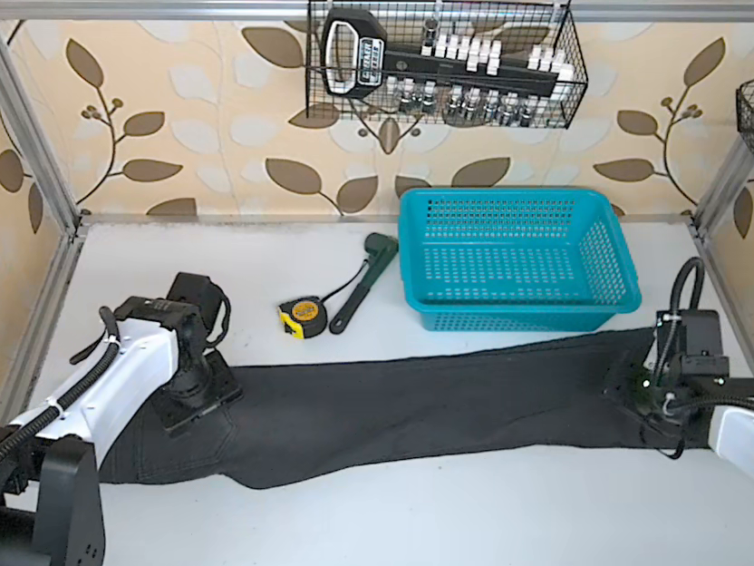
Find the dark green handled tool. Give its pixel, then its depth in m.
(380, 248), 1.169 m
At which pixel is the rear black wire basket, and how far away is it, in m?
(395, 44), 0.858 m
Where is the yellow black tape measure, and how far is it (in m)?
(303, 318), 1.054 m
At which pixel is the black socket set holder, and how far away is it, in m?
(427, 73), 0.872 m
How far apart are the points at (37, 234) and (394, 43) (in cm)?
71.6
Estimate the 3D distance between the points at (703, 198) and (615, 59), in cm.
36.6
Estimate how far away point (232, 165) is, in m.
1.178
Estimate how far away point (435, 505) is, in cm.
91.8
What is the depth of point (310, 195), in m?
1.233
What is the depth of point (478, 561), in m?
0.847
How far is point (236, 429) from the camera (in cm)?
93.5
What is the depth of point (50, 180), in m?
1.185
